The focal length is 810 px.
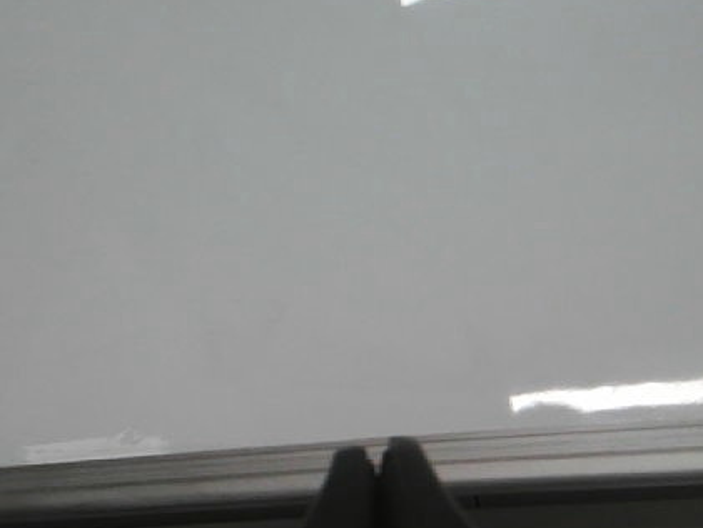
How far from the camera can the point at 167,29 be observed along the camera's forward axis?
14.12 inches

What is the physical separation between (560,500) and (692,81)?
15.7 centimetres

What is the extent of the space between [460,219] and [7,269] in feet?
0.648

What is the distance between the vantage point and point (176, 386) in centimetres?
32.9

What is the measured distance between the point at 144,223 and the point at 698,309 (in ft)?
0.721

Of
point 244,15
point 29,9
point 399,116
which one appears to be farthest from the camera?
point 29,9

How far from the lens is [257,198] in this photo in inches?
13.13

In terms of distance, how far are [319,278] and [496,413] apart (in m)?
0.086

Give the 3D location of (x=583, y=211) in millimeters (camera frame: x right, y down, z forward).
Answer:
(85, -19, 297)

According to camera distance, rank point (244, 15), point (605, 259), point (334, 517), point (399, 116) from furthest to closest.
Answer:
point (244, 15), point (399, 116), point (605, 259), point (334, 517)

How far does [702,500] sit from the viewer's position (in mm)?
276

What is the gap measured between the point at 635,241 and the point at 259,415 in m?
0.155

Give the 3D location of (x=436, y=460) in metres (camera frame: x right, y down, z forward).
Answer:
(0.031, 0.071, 0.292)

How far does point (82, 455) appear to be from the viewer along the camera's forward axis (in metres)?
0.334

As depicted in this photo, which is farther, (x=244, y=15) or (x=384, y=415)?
(x=244, y=15)

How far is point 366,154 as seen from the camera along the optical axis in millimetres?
323

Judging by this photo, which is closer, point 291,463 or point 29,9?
point 291,463

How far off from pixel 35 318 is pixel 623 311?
0.785ft

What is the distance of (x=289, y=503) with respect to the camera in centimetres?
30.4

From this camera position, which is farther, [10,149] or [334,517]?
[10,149]

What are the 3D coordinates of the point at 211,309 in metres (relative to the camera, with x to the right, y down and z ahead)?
(-0.056, 0.019, 0.331)

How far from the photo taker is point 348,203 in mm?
322

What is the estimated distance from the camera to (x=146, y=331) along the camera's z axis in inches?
13.26
